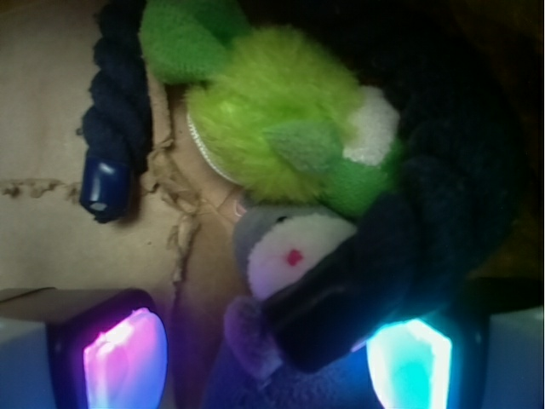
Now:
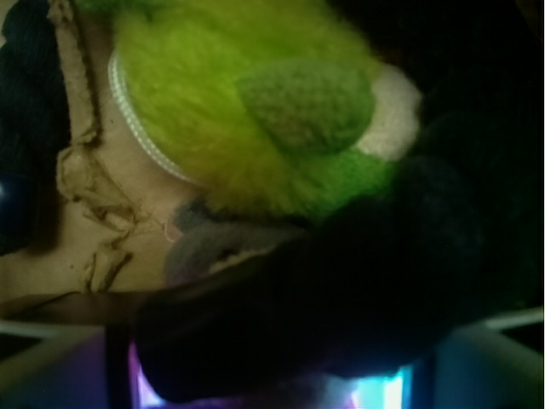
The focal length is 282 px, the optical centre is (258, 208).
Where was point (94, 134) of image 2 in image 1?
[172, 140]
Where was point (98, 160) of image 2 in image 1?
[173, 160]
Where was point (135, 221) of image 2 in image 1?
[199, 205]
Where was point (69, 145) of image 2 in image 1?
[153, 149]
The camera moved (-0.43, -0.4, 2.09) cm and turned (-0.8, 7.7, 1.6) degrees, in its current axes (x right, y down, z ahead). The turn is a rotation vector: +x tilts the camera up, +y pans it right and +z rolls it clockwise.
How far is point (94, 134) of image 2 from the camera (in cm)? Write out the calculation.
Same point in image 1: (172, 140)
Lens distortion: small
With the camera's turn undone = (172, 140) rotated by (0.8, -7.7, -1.6) degrees = (126, 135)
Disparity in x = 126 − 94 = 32 px
Pixels from centre = 126 − 258 = -132 px
Depth = (focal length × move right − pixels from centre × move ahead) / disparity = (282 × (-0.43) − (-132) × 2.09) / 32 = (-121.26 − (-275.88)) / 32 = 154.62 / 32 = 4.8 cm
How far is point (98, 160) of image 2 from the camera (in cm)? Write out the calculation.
Same point in image 1: (173, 160)
Lens distortion: small
With the camera's turn undone = (173, 160) rotated by (0.8, -7.7, -1.6) degrees = (128, 156)
Disparity in x = 128 − 98 = 30 px
Pixels from centre = 128 − 258 = -130 px
Depth = (focal length × move right − pixels from centre × move ahead) / disparity = (282 × (-0.43) − (-130) × 2.09) / 30 = (-121.26 − (-271.7)) / 30 = 150.44 / 30 = 5.0 cm
